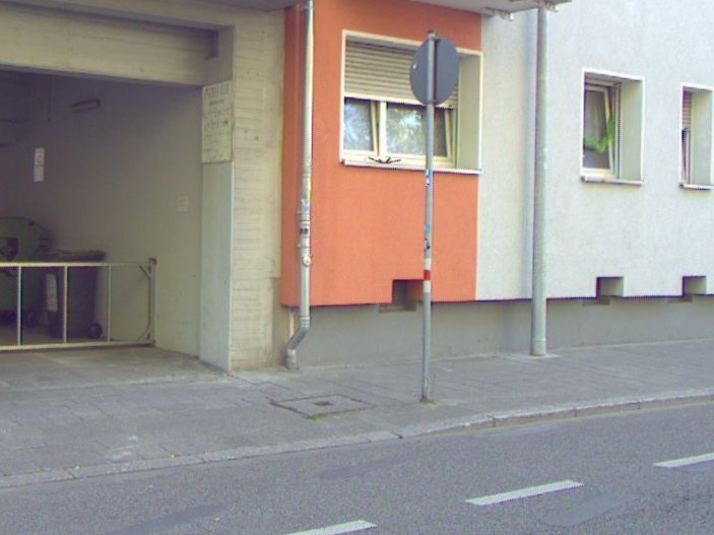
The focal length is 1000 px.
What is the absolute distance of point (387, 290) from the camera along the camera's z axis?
1190cm

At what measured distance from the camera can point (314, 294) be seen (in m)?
10.6

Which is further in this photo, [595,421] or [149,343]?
[149,343]

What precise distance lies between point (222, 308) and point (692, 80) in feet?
27.7

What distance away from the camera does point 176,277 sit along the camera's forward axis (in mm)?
10974

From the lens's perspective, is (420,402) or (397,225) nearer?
(420,402)

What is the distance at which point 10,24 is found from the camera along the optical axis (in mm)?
8850

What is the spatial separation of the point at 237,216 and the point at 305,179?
867 mm

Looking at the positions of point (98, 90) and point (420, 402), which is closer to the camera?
point (420, 402)

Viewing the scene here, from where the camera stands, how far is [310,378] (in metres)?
9.70

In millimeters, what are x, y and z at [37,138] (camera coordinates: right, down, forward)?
(-4456, -1744, 13488)

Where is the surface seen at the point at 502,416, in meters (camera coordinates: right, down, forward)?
(1.17, 1.21, 9.11)

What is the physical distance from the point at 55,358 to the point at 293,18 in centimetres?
409

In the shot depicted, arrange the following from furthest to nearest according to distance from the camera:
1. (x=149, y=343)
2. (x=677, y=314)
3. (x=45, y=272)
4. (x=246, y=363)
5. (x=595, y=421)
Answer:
(x=677, y=314)
(x=45, y=272)
(x=149, y=343)
(x=246, y=363)
(x=595, y=421)

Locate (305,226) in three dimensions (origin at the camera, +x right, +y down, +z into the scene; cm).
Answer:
(-55, -40, 1048)

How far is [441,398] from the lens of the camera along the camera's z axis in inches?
364

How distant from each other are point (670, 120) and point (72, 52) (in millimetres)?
8818

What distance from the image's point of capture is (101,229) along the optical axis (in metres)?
12.1

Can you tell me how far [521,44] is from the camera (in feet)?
41.8

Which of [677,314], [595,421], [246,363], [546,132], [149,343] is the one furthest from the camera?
[677,314]

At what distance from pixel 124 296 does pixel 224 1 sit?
3770mm

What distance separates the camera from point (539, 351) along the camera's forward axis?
1251cm

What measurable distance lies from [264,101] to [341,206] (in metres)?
1.39
